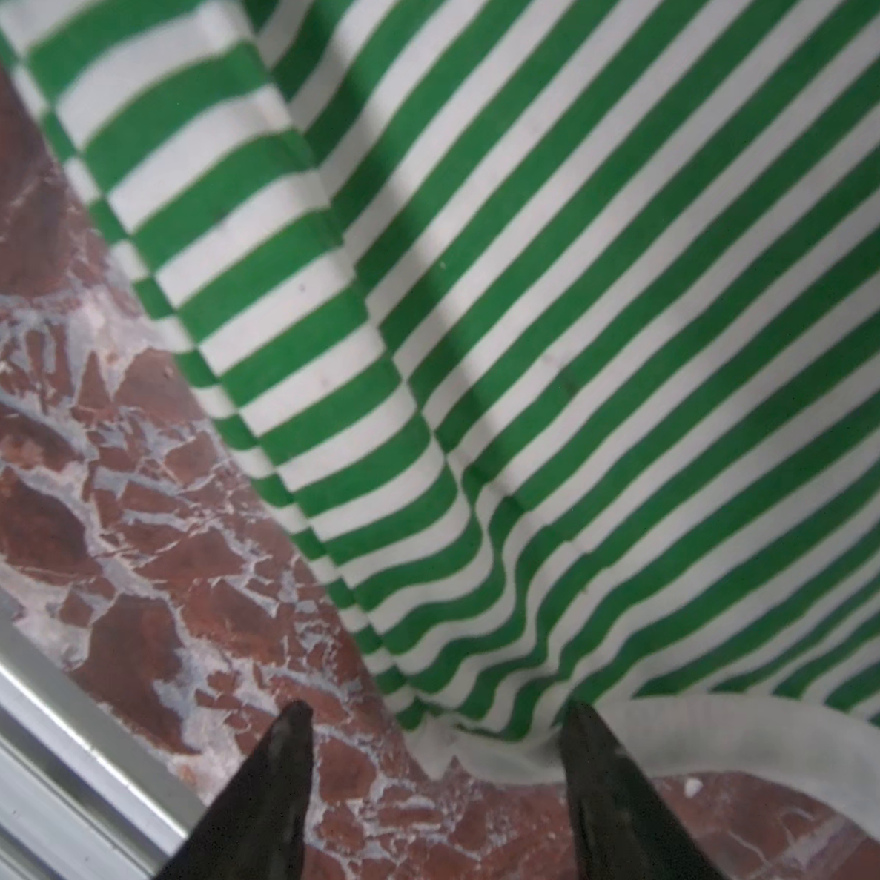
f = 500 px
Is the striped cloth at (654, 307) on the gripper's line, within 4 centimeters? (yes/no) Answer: No
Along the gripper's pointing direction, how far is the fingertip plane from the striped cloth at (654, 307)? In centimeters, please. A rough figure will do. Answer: 2
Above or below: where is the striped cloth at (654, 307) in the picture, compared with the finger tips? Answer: Above
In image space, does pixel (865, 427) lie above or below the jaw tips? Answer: Above
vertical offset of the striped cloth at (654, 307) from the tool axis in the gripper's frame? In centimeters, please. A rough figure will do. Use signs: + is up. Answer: 7
